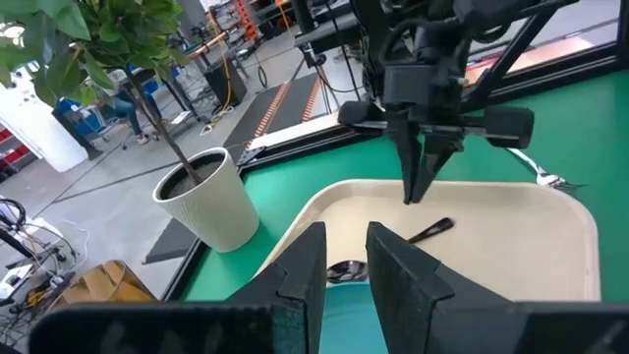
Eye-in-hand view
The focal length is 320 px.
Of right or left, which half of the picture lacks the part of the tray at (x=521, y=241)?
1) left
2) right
1)
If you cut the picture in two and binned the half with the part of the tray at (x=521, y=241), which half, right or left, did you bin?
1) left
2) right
2)
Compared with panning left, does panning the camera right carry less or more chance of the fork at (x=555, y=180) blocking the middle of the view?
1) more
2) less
1)
